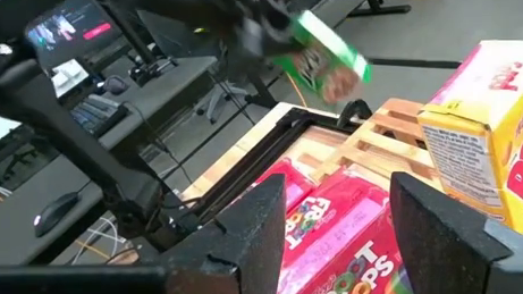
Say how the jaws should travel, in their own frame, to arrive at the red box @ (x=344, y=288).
Estimate: 0.5 centimetres to the right, 6.7 centimetres down and 2.8 centimetres forward.
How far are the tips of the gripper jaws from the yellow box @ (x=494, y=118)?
Around 9.6 centimetres to the yellow box @ (x=494, y=118).
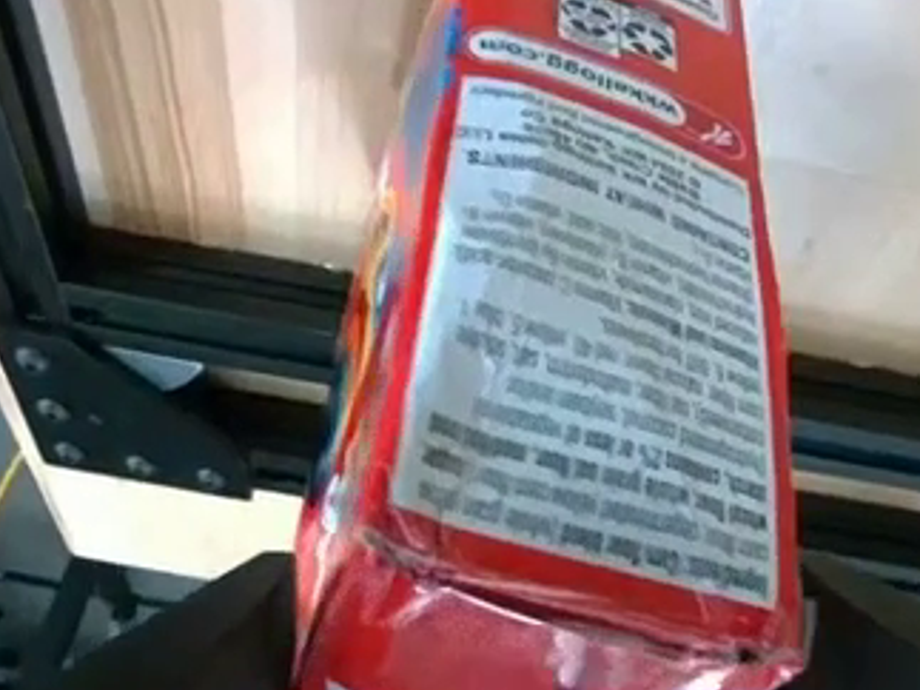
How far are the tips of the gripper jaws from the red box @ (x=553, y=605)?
Around 3.2 centimetres to the red box.
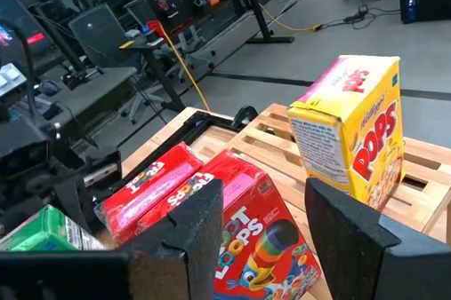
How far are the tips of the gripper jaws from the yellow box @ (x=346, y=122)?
Around 8.2 centimetres to the yellow box @ (x=346, y=122).
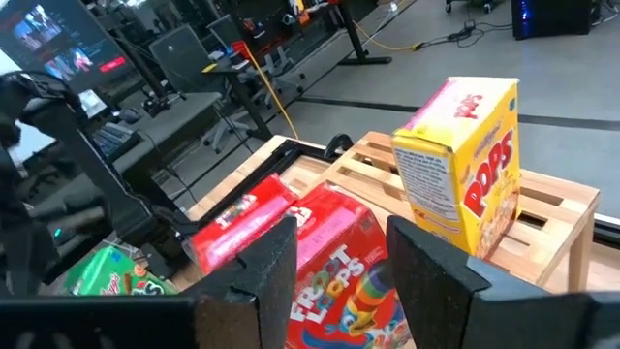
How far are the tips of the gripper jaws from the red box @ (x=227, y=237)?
Around 9.6 centimetres to the red box @ (x=227, y=237).
